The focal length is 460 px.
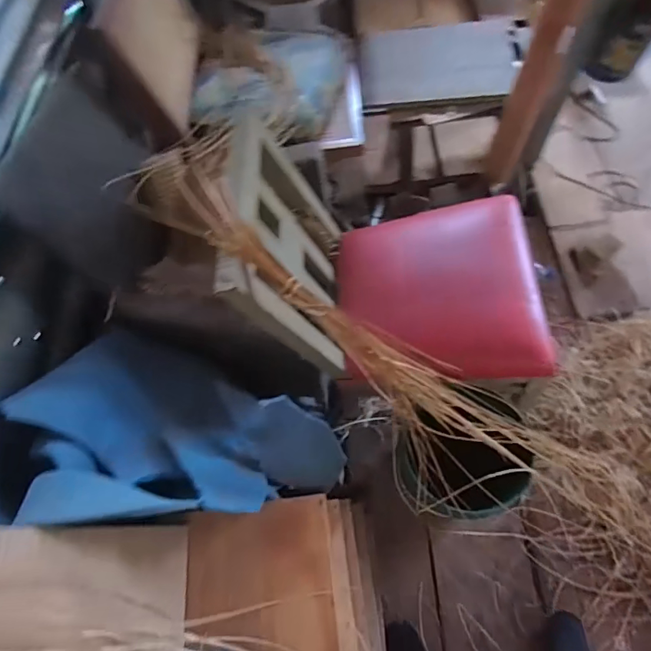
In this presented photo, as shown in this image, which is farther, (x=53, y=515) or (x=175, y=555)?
(x=175, y=555)

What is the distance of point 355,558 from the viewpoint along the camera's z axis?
1.06m

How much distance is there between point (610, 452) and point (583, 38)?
3.464 ft

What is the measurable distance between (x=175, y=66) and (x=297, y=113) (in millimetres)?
331

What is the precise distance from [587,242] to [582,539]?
86.3cm

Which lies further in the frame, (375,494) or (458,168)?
(458,168)

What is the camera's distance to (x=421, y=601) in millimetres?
1179

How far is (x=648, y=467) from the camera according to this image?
1.22 metres

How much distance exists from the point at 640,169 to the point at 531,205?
528 millimetres

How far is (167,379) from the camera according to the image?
3.282 ft

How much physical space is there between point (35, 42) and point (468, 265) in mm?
1143

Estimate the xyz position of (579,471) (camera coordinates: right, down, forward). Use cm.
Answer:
(67.3, 38.8, 122.8)

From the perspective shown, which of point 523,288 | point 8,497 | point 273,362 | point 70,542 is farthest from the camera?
point 273,362

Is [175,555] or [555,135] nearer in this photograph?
[175,555]

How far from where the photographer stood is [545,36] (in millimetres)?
1148

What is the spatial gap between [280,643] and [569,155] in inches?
68.75

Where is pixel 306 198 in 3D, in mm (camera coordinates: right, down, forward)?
(-43, -285, 1042)

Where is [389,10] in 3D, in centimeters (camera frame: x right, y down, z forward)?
(27.5, -134.4, 197.6)

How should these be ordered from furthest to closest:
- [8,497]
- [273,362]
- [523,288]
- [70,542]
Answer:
1. [273,362]
2. [523,288]
3. [8,497]
4. [70,542]

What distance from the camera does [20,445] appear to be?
88.5cm

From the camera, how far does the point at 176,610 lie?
34.94 inches

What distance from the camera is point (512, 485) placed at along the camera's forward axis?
97.5 centimetres

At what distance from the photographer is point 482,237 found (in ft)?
3.71
